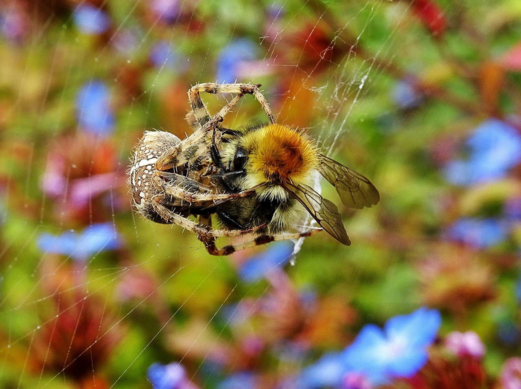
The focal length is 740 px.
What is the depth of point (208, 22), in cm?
15.4
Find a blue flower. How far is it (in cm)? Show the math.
Location: (394, 347)
Edges: (348, 370), (441, 322)
Span in pixels = √((441 - 348)² + (370 - 322)²) = 105 px
Actual span ≈ 1.7 cm
Depth = focal length × actual span / span in pixels = 740 × 1.7 / 105 = 12.0 cm
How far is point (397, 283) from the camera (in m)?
0.15
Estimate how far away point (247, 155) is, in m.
0.10
